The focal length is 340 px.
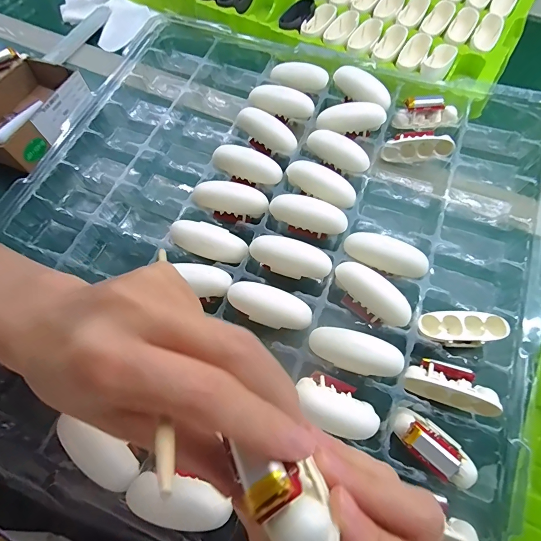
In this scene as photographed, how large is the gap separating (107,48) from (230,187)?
0.33 meters

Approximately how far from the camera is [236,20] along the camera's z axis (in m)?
0.43

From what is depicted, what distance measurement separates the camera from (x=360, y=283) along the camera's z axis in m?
0.27

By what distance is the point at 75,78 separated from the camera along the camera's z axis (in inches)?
14.42

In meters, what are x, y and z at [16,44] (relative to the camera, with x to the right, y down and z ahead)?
(-0.339, -0.303, 0.455)

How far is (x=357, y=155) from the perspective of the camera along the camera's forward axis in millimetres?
320

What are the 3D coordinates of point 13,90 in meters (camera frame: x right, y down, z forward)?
(-0.293, -0.205, 0.389)

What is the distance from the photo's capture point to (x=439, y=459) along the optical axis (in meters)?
0.22

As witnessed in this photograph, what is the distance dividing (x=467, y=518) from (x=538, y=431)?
0.288 feet

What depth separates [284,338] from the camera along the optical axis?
0.27m

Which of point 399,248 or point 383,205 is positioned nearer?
point 399,248

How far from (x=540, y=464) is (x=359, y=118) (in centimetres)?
31.9

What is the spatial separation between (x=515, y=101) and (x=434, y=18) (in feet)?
0.63

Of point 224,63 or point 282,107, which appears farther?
point 224,63

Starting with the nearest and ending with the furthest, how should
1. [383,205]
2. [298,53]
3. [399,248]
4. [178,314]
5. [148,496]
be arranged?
[178,314]
[148,496]
[399,248]
[383,205]
[298,53]

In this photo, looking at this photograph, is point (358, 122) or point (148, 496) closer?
point (148, 496)

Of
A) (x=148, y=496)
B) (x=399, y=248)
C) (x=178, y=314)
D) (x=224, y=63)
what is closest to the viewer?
(x=178, y=314)

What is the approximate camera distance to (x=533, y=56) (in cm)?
48.1

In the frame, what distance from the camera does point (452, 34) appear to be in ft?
1.44

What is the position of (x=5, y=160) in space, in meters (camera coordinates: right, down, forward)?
(-0.271, -0.112, 0.348)

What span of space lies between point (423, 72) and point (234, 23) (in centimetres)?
24.3

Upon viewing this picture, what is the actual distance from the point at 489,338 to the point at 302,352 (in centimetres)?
14.0

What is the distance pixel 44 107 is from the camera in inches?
13.64
